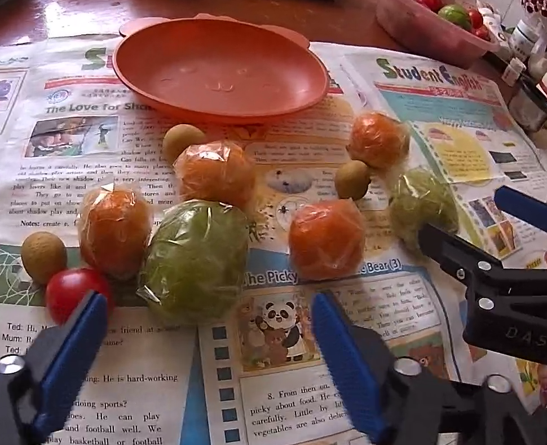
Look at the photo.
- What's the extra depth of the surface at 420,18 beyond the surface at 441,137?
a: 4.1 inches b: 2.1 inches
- b
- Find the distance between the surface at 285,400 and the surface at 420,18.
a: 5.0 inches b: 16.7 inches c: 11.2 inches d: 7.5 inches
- b
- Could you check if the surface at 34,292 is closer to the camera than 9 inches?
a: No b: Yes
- b
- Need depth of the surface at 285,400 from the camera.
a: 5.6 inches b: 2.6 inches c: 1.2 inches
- a
